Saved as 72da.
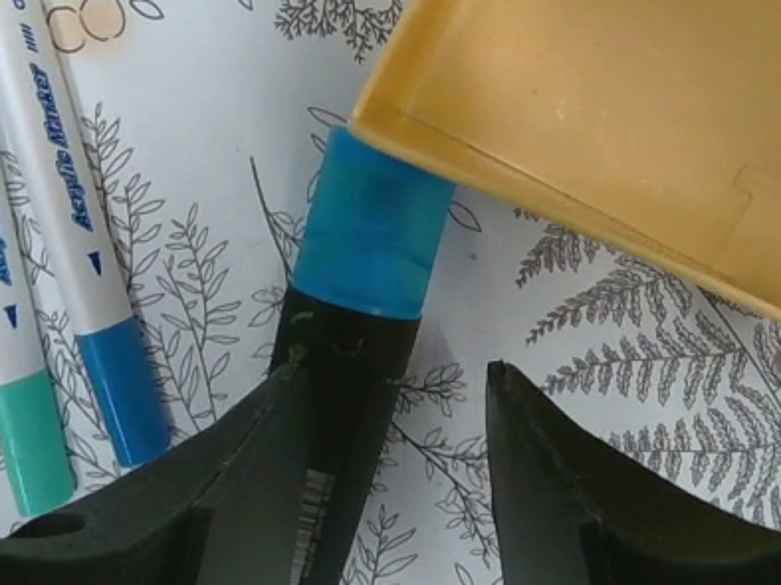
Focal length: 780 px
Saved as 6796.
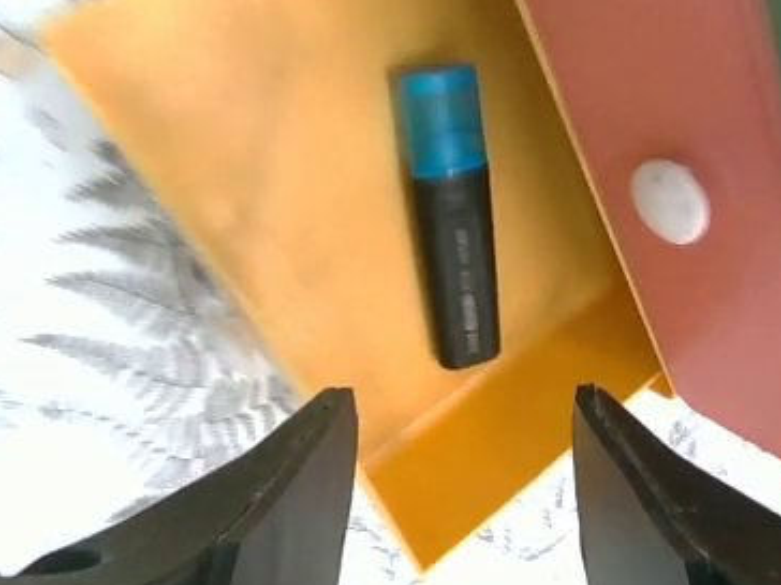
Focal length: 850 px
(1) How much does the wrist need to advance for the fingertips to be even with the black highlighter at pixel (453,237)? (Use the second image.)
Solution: 11.4 cm
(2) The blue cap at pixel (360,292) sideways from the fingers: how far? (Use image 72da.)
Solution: left: 0.7 cm
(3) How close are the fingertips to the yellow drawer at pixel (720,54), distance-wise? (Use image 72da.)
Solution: 9.1 cm
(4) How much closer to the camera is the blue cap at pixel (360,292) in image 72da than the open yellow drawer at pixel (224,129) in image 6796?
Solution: 10.2 cm
